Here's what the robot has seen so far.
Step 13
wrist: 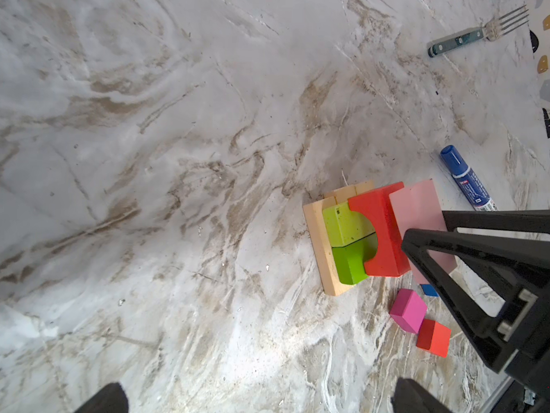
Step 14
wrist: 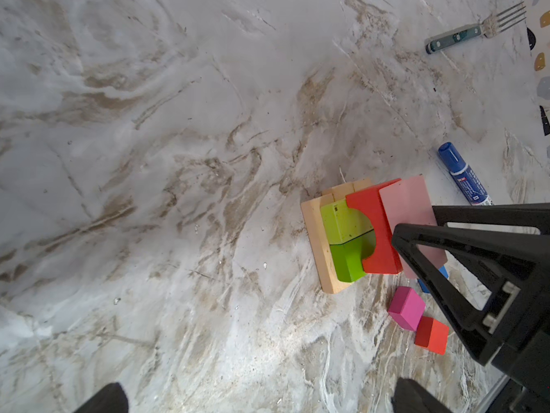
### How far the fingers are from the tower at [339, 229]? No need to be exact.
15 cm

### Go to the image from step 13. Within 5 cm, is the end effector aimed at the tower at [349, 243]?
no

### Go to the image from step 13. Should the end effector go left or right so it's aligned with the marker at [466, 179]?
right

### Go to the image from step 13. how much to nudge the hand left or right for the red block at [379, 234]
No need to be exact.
right by 9 cm

